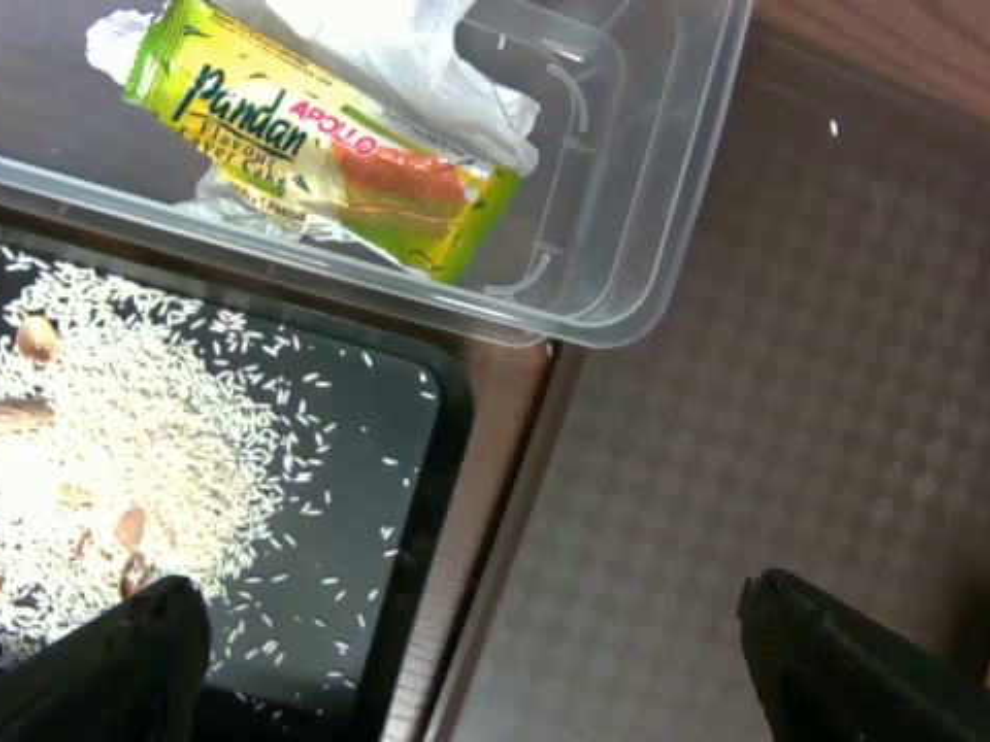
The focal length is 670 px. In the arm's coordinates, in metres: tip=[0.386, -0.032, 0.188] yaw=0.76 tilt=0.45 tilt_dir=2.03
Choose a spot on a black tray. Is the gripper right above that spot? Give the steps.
Black tray: pixel (403, 423)
Going straight down, the gripper lands at: (402, 438)
Gap right in the image: about 0.000 m
Gap up in the image: about 0.007 m
Image right, in the arm's axes = (cos(yaw), sin(yaw)) = (cos(0.76), sin(0.76)) = (0.725, 0.689)
Image up, in the arm's axes = (-sin(yaw), cos(yaw)) = (-0.689, 0.725)
Move = gap right * image right + gap up * image up = 0.000 * (0.725, 0.689) + 0.007 * (-0.689, 0.725) = (-0.005, 0.005) m
New position = tip + move = (0.386, -0.032) + (-0.005, 0.005) = (0.381, -0.027) m
Length of the move = sqrt((-0.005)^2 + 0.005^2) = 0.007 m
Lined up (within 0.02 m)? 0.007 < 0.02, so yes
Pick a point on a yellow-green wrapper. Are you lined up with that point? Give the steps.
Yellow-green wrapper: pixel (320, 155)
Going straight down, the gripper lands at: (402, 438)
Gap right in the image: about -0.032 m
Gap up in the image: about 0.110 m
Image right, in the arm's axes = (cos(yaw), sin(yaw)) = (cos(0.76), sin(0.76)) = (0.725, 0.689)
Image up, in the arm's axes = (-sin(yaw), cos(yaw)) = (-0.689, 0.725)
Move = gap right * image right + gap up * image up = -0.032 * (0.725, 0.689) + 0.110 * (-0.689, 0.725) = (-0.099, 0.058) m
New position = tip + move = (0.386, -0.032) + (-0.099, 0.058) = (0.287, 0.026) m
Length of the move = sqrt((-0.099)^2 + 0.058^2) = 0.115 m
Lined up (within 0.02 m)? 0.115 >= 0.02, so no
